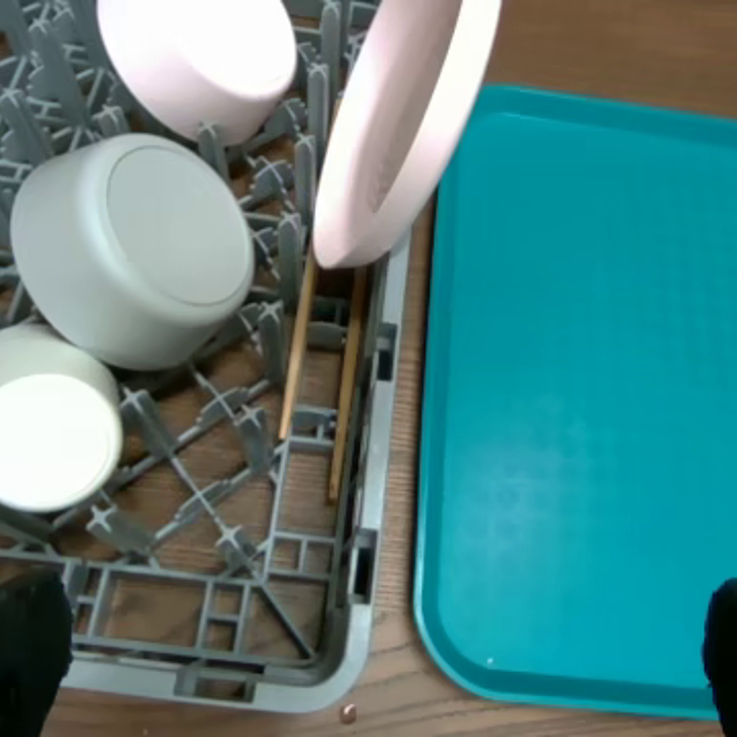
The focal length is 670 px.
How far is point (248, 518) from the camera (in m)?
0.357
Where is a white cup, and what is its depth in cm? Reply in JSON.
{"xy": [44, 437], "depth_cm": 25.7}
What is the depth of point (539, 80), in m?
0.518
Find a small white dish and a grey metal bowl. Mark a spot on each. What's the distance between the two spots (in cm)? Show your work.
Small white dish: at (195, 54), depth ≈ 35.3 cm
Grey metal bowl: at (134, 246), depth ≈ 28.9 cm
Offset in the image plane ≈ 11.5 cm
Depth offset = 35.3 - 28.9 = 6.4 cm
Total distance = sqrt(offset in the image plane^2 + depth offset^2) = sqrt(11.5^2 + 6.4^2) = 13.2 cm
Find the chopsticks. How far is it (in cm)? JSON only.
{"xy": [293, 379], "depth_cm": 37.7}
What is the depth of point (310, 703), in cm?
24.4
